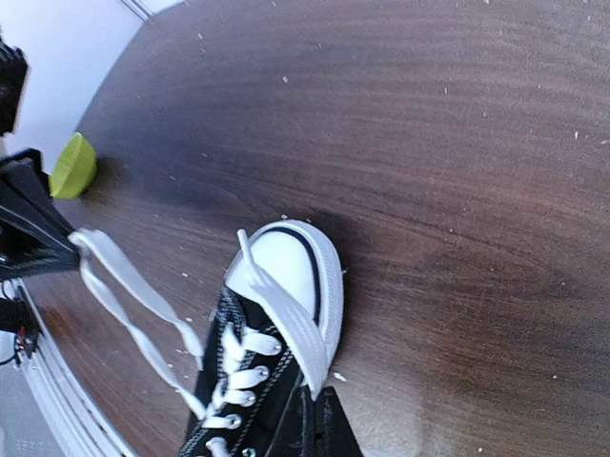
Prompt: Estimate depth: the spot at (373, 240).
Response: 21.1 centimetres

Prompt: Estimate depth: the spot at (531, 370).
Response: 14.2 centimetres

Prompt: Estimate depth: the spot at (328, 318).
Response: 17.5 centimetres

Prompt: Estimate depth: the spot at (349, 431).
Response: 6.6 centimetres

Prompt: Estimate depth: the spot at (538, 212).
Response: 16.7 centimetres

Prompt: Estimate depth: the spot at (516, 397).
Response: 14.0 centimetres

